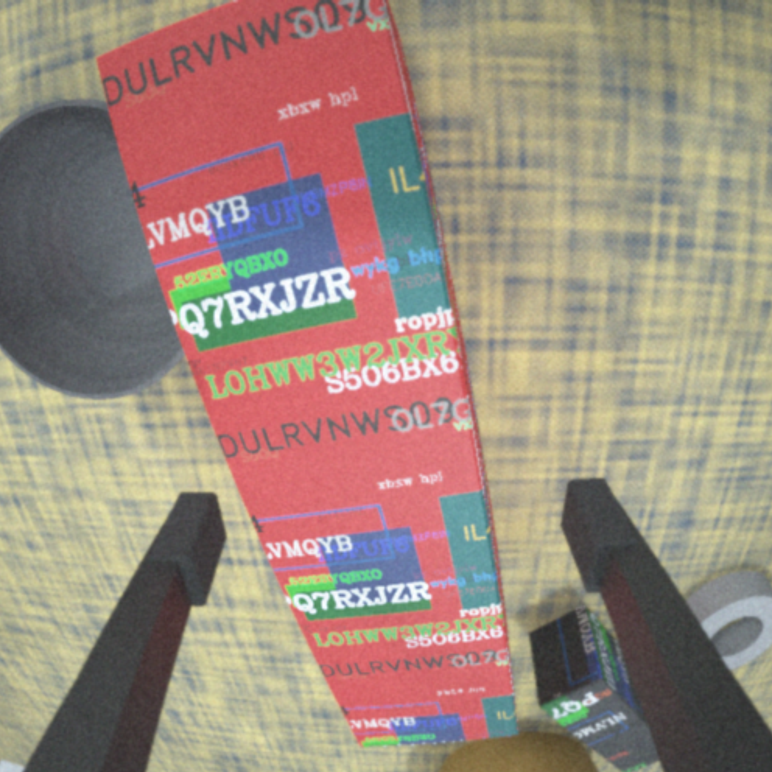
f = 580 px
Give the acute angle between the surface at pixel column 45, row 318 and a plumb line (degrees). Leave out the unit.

20

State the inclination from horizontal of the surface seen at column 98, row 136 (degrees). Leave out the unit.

54

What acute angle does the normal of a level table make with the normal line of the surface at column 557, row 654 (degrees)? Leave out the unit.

90

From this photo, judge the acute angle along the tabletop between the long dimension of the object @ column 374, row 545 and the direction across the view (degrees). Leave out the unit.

77

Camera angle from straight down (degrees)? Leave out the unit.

25

